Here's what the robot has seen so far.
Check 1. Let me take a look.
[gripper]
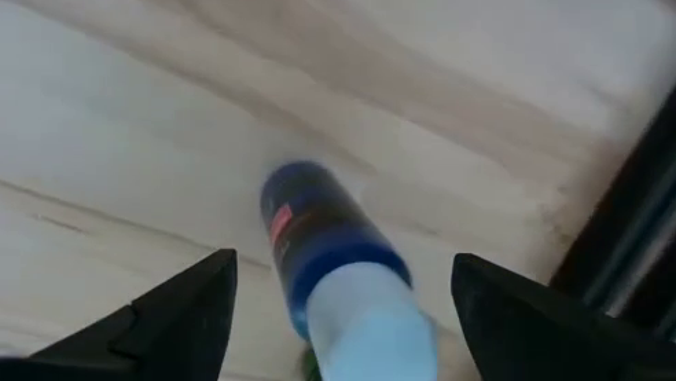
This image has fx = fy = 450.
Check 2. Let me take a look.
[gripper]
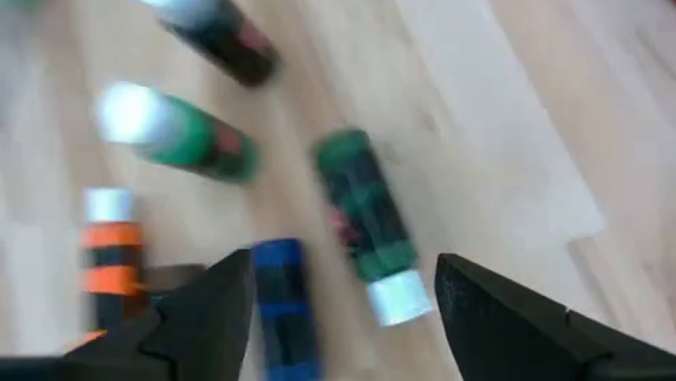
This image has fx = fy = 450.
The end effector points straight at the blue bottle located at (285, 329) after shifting 2.2cm to the left and 8.7cm down.
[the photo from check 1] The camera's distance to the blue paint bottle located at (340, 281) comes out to 10.4cm.
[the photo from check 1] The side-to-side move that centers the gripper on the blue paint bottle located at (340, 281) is 0.3cm to the left.
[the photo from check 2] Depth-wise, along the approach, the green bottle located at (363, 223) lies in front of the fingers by 10.4cm.
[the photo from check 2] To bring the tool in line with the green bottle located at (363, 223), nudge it right.
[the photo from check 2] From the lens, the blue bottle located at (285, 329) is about 22.4cm away.
